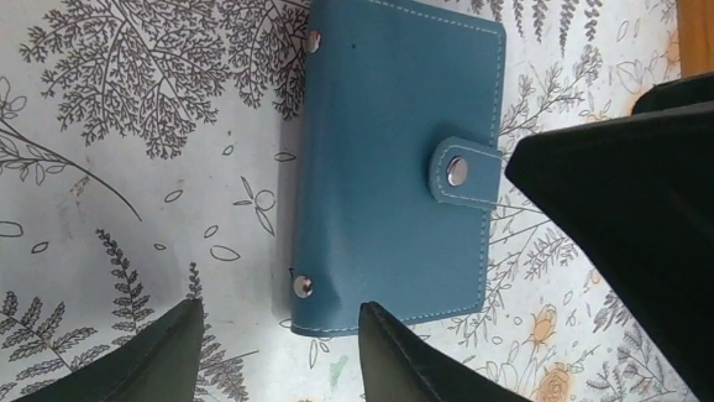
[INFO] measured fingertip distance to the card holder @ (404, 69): 8.3 centimetres
